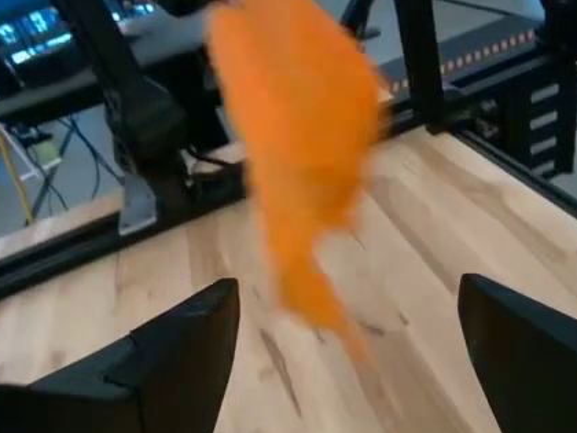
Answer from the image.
the spot at pixel column 423, row 307 distance from lens (centimeters)	38
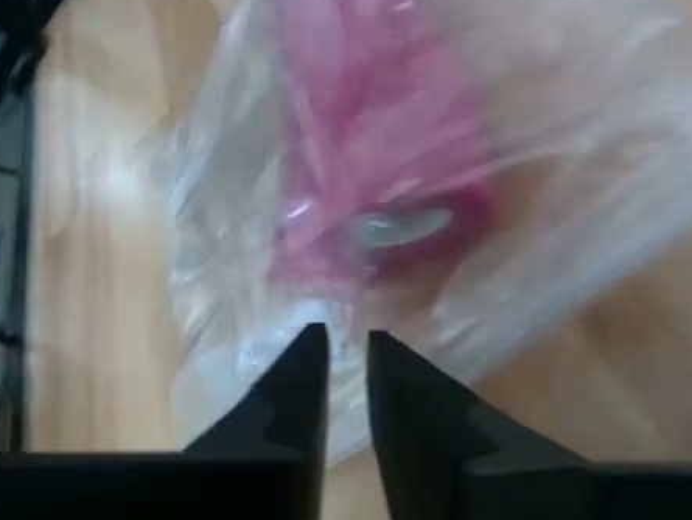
the spot at pixel column 62, row 105 distance from lens (centimeters)	35
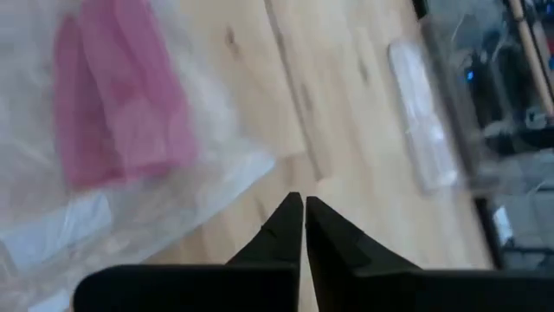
the spot at pixel column 334, row 68 distance from lens (centimeters)	32
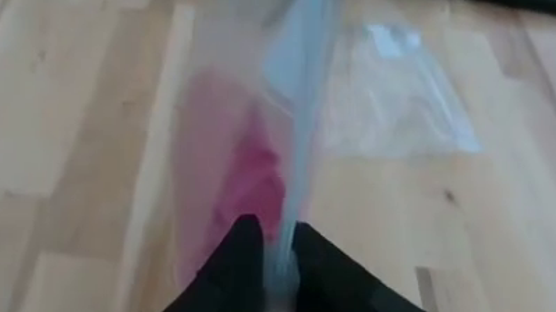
the spot at pixel column 372, row 138 distance from lens (centimeters)	35
